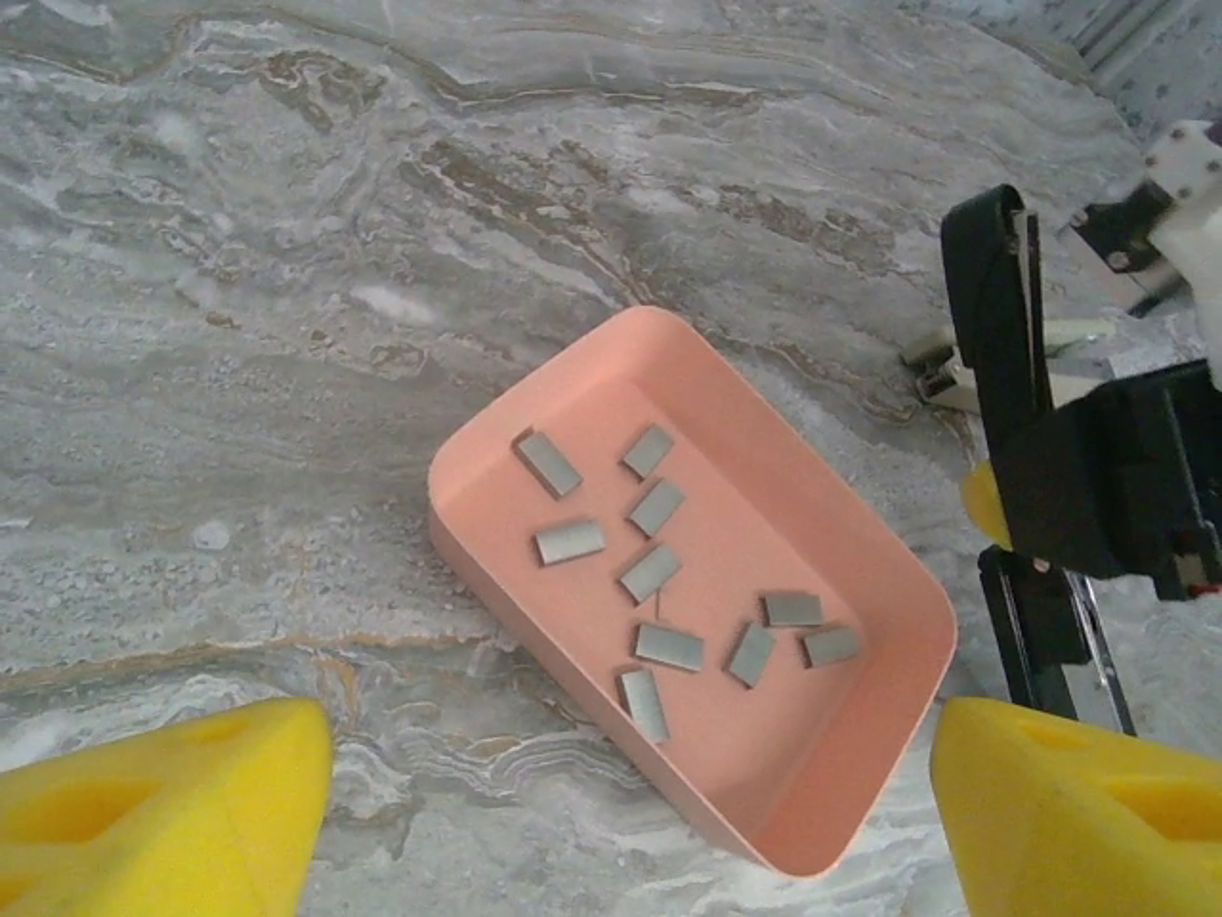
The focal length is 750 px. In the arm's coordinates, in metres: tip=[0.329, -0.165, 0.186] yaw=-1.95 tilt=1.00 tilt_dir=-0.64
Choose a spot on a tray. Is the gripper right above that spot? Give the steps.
Tray: at (728, 411)
Spot straight below the gripper: (428, 817)
Error right in the picture ≈ 0.097 m
Error up in the picture ≈ 0.152 m
Picture right, in the arm's axes = (cos(yaw), sin(yaw)) = (cos(-1.95), sin(-1.95)) = (-0.370, -0.929)
Picture up, in the arm's axes = (-sin(yaw), cos(yaw)) = (0.929, -0.370)
Move = error right * picture right + error up * picture up = 0.097 * (-0.370, -0.929) + 0.152 * (0.929, -0.370) = (0.105, -0.146) m
Target = tip + move = (0.329, -0.165) + (0.105, -0.146) = (0.434, -0.311) m
Length of the move = sqrt(0.105^2 + (-0.146)^2) = 0.180 m
Lined up (within 0.02 m)? 0.180 >= 0.02, so no
